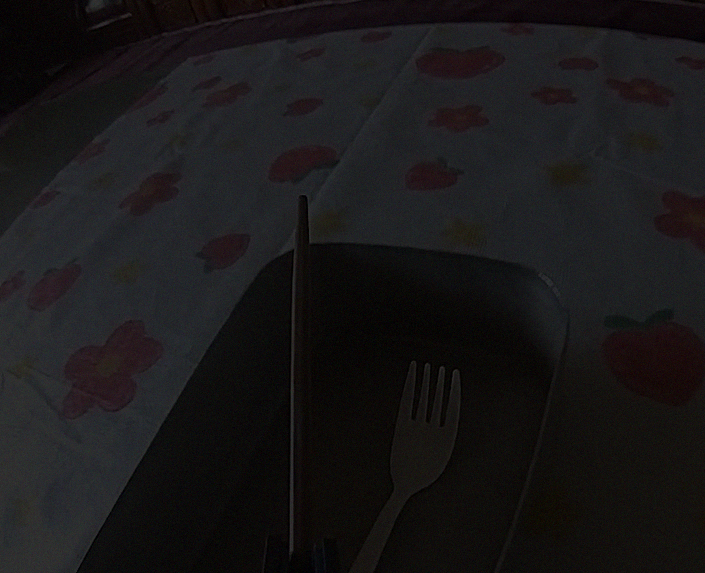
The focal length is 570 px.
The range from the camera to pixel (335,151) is 0.40 m.
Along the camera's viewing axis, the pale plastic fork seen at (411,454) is 0.21 m out.
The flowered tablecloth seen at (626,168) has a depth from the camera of 0.32 m.
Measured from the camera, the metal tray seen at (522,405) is 0.22 m away.
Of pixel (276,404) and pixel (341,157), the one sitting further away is pixel (341,157).
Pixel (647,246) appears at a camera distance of 0.27 m.
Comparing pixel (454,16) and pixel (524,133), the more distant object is pixel (454,16).
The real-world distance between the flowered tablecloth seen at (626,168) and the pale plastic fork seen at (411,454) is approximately 0.23 m.
